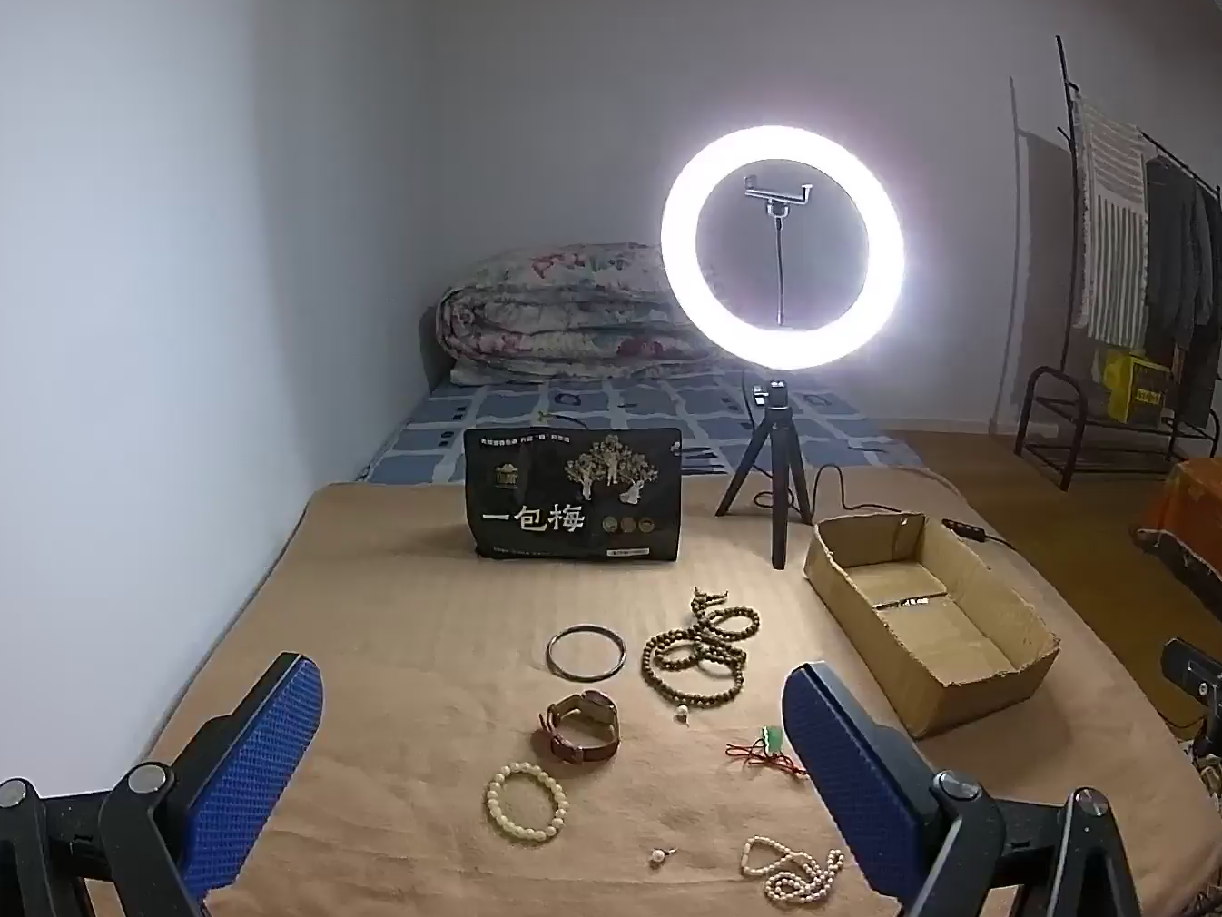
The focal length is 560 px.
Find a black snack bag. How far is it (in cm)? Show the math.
Location: (542, 489)
Endpoints: (466, 492), (680, 494)
Span in the image = √((680 - 466)² + (494 - 492)²) = 214 px
Physical span ≈ 23.5 cm
Distance from the camera = focal length × physical span / span in the image = 560 × 23.5 / 214 = 61.5 cm
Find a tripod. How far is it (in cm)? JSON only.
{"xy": [779, 423], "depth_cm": 58.9}
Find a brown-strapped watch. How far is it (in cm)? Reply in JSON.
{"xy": [592, 706], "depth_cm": 41.8}
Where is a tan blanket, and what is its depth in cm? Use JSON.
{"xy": [375, 899], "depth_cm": 28.2}
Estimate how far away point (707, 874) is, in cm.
29.0
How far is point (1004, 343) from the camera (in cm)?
165.0
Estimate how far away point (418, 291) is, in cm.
127.0
